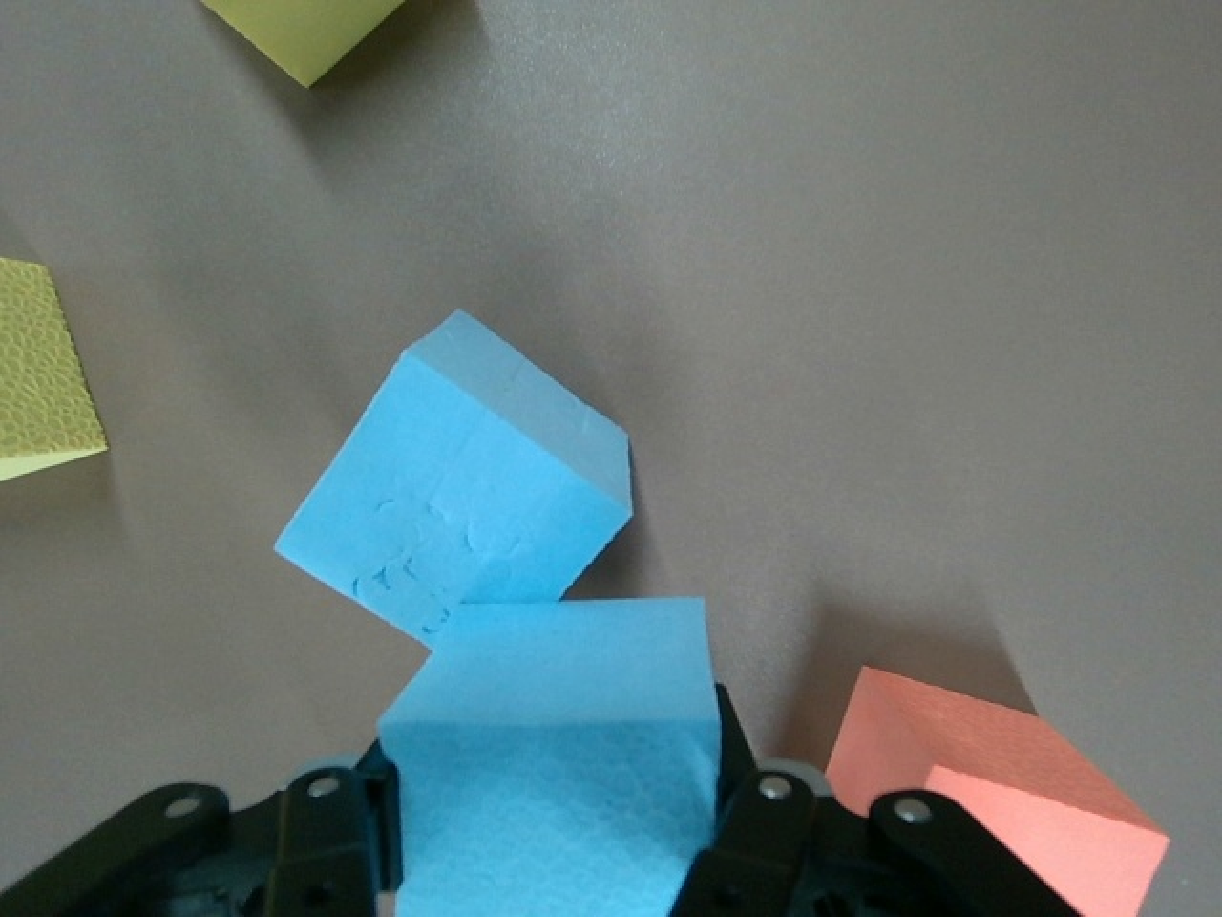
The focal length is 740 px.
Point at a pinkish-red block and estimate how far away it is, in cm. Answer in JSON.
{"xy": [909, 734], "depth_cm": 19.4}
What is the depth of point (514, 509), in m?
0.168
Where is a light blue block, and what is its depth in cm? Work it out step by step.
Pixel: (478, 486)
Edges: (360, 424), (580, 573)
Span in pixels = √((580 - 360)² + (573 - 424)²) = 266 px
True span ≈ 6.0 cm
Distance from the camera = focal length · true span / span in pixels = 740 · 6.0 / 266 = 16.7 cm
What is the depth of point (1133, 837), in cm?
17.7
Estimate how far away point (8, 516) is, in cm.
24.0
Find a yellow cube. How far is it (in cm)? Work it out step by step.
Pixel: (48, 419)
Edges: (53, 283), (53, 465)
Span in pixels = 465 - 283 = 182 px
True span ≈ 5.8 cm
Distance from the camera = focal length · true span / span in pixels = 740 · 5.8 / 182 = 23.6 cm
